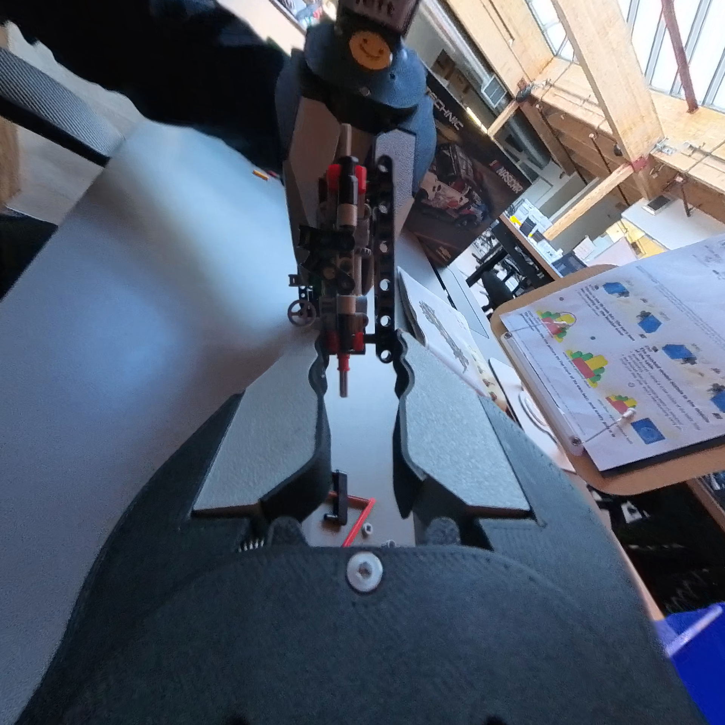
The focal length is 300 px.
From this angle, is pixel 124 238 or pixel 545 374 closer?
pixel 124 238

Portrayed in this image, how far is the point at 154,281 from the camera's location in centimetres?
24.1

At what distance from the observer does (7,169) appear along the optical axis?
85.9 cm

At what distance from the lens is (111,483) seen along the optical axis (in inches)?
6.10

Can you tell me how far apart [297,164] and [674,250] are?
661mm

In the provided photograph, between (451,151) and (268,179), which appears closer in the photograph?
(268,179)

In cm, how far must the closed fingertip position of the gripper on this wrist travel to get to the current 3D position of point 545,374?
43.4

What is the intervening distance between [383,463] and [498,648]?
0.792ft

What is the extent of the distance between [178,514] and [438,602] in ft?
0.17

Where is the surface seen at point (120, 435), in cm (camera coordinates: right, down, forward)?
(-13.4, 4.1, 16.9)

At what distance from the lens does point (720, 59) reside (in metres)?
4.39

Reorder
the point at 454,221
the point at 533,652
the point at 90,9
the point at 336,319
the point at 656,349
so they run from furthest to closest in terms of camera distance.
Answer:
1. the point at 454,221
2. the point at 656,349
3. the point at 90,9
4. the point at 336,319
5. the point at 533,652

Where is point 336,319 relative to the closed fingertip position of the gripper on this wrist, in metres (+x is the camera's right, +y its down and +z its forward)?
(-0.010, -0.004, -0.026)

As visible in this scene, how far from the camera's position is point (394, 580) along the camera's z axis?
1.92 inches

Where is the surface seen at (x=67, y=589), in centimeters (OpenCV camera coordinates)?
(-12.3, 9.5, 12.7)

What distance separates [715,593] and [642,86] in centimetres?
693.0

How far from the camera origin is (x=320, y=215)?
0.418 ft

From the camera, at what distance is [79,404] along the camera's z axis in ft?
0.54

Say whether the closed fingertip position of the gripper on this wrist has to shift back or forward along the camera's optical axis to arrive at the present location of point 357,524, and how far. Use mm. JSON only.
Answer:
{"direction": "forward", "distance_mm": 70}

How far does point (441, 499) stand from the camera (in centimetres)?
6.6

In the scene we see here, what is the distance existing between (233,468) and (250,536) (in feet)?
0.05

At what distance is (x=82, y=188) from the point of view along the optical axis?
3.644ft

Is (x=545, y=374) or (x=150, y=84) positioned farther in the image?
(x=545, y=374)

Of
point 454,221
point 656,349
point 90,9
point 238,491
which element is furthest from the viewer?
point 454,221

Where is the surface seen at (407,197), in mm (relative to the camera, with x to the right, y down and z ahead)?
(26, -95, 176)

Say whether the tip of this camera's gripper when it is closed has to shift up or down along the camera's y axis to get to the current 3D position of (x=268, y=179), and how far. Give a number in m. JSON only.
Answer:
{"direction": "up", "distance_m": 0.272}
